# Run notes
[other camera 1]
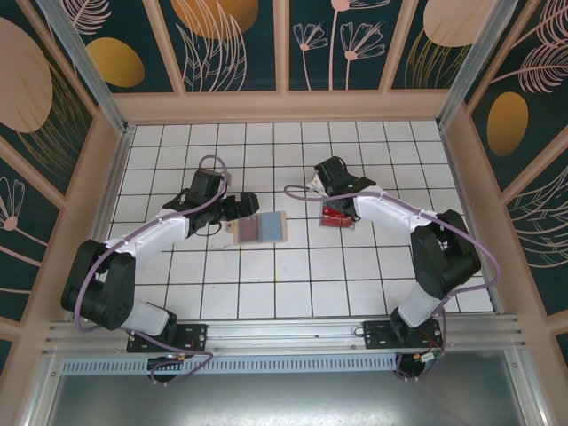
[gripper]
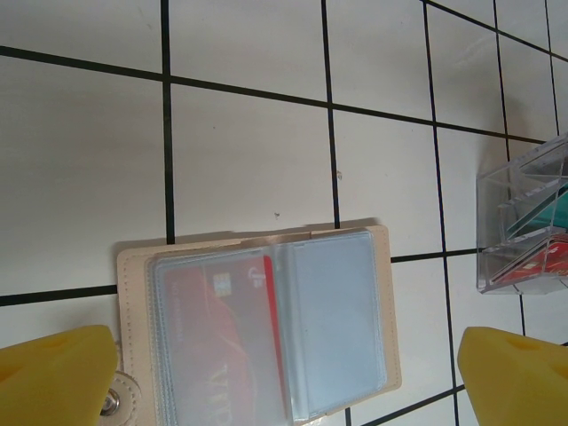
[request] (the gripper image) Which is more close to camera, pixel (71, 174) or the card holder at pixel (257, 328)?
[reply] pixel (71, 174)
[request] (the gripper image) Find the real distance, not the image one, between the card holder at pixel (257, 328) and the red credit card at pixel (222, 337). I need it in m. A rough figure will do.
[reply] approximately 0.02 metres
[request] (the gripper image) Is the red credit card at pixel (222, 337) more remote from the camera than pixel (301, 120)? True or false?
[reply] false
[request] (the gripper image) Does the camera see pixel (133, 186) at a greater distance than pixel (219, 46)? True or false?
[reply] false
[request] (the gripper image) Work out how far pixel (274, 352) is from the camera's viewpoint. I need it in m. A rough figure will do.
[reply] approximately 0.18 metres
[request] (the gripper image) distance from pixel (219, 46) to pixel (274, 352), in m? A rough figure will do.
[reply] approximately 0.16 metres
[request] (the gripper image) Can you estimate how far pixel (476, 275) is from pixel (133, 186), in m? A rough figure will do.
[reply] approximately 0.26 metres
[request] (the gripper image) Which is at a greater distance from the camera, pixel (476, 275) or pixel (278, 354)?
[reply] pixel (476, 275)
